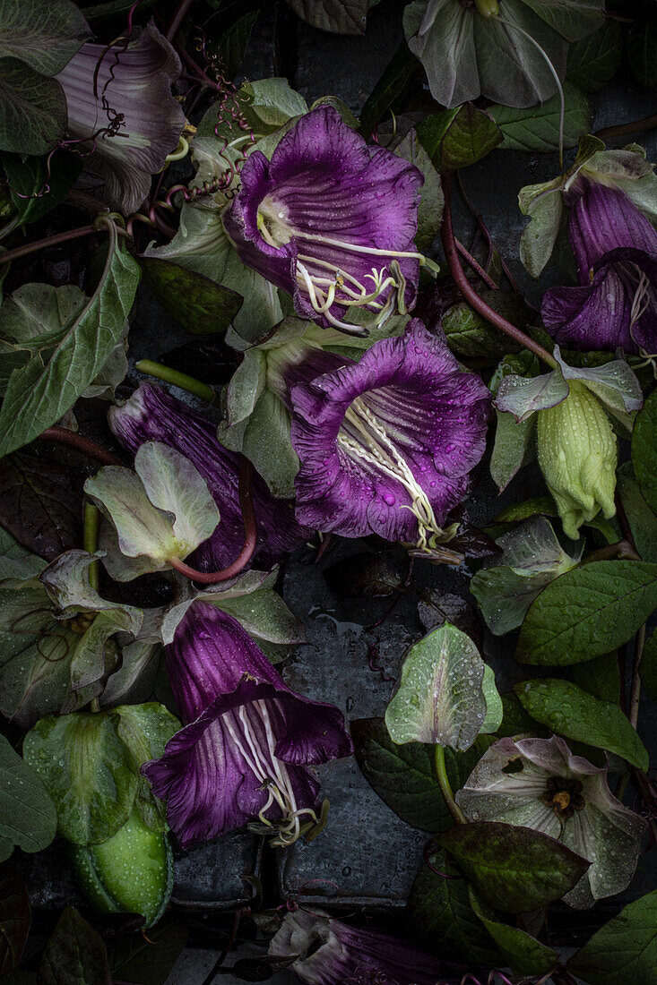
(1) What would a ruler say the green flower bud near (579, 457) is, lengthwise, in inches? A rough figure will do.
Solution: My estimate is 2 inches.
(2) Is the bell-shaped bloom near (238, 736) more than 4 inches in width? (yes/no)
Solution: No.
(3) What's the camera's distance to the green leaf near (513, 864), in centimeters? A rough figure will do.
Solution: The green leaf near (513, 864) sits about 38 centimeters away.
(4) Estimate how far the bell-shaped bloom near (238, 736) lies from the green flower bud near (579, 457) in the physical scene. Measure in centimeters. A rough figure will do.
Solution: About 13 centimeters.
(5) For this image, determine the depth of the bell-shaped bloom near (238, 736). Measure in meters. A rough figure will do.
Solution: Roughly 0.39 meters.
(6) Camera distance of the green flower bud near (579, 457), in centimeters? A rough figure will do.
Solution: I'd say 40 centimeters.
